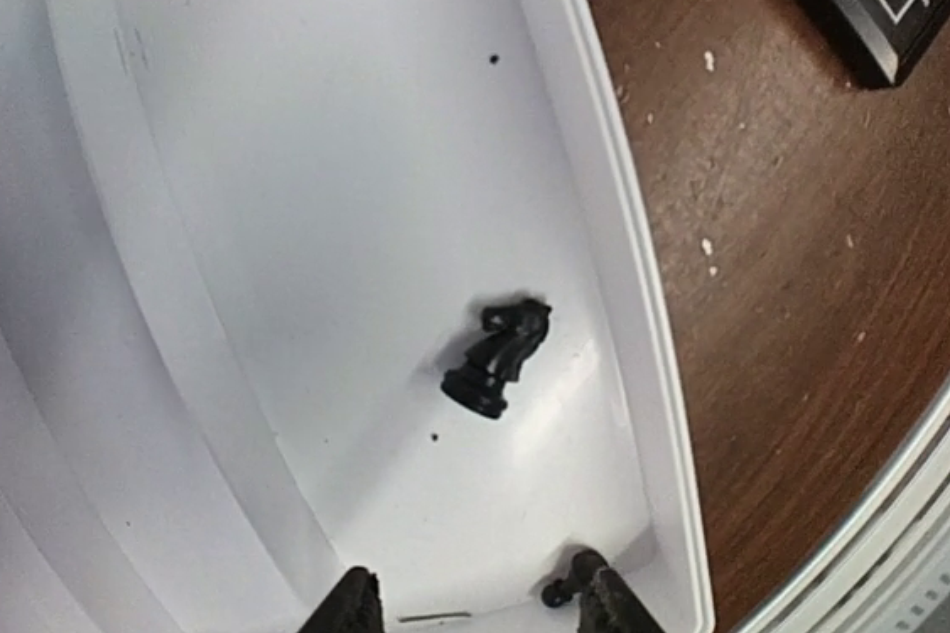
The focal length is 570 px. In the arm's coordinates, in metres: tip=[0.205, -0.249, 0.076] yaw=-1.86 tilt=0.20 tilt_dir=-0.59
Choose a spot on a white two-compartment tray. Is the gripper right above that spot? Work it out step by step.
White two-compartment tray: pixel (255, 129)
Going straight down, the gripper lands at: (468, 440)
Error right in the picture ≈ -0.053 m
Error up in the picture ≈ 0.083 m
Picture right, in the arm's axes = (cos(yaw), sin(yaw)) = (cos(-1.86), sin(-1.86)) = (-0.285, -0.958)
Picture up, in the arm's axes = (-sin(yaw), cos(yaw)) = (0.958, -0.285)
Move = error right × picture right + error up × picture up = -0.053 × (-0.285, -0.958) + 0.083 × (0.958, -0.285) = (0.095, 0.027) m
Target = tip + move = (0.205, -0.249) + (0.095, 0.027) = (0.300, -0.222) m
Length of the move = √(0.095² + 0.027²) = 0.099 m
Lined up (within 0.02 m)? 0.099 ≥ 0.02, so no
